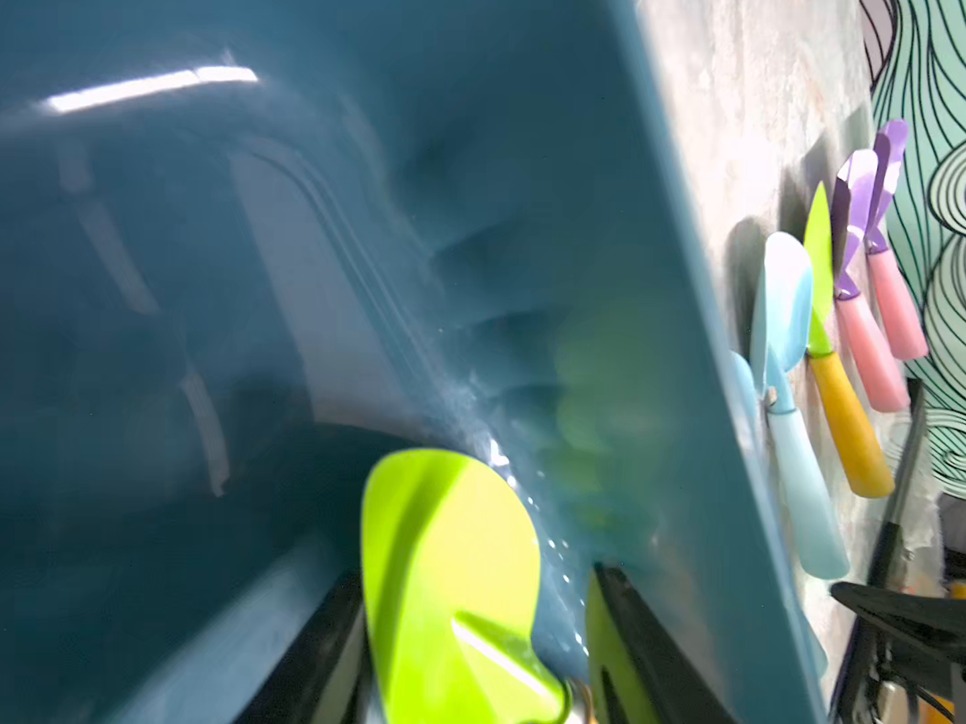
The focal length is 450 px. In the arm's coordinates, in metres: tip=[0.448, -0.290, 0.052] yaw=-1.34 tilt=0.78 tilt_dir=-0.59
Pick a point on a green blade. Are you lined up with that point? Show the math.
Green blade: pixel (450, 549)
Where the gripper would land if lowered straight down: (444, 559)
Offset right in the picture ≈ 0.002 m
Offset up in the picture ≈ 0.001 m
Picture right, in the arm's axes = (cos(yaw), sin(yaw)) = (cos(-1.34), sin(-1.34)) = (0.229, -0.973)
Picture up, in the arm's axes = (-sin(yaw), cos(yaw)) = (0.973, 0.229)
Move = offset right * picture right + offset up * picture up = 0.002 * (0.229, -0.973) + 0.001 * (0.973, 0.229) = (0.001, -0.002) m
Target = tip + move = (0.448, -0.290) + (0.001, -0.002) = (0.449, -0.292) m
Length of the move = sqrt(0.001^2 + (-0.002)^2) = 0.002 m
Lined up (within 0.02 m)? 0.002 < 0.02, so yes
